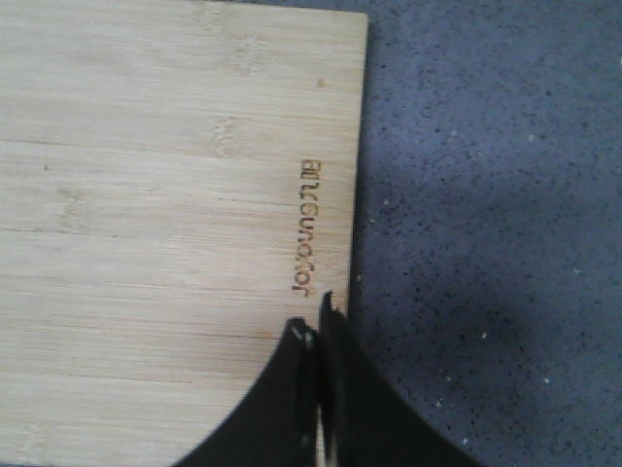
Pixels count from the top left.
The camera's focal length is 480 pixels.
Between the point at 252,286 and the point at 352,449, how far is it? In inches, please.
7.0 in
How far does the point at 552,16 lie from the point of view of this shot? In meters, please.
0.286 m
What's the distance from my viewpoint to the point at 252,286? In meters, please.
0.238 m
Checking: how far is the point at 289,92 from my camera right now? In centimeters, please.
25.6 cm
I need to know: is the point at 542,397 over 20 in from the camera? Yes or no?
no
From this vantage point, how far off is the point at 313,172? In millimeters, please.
249 mm
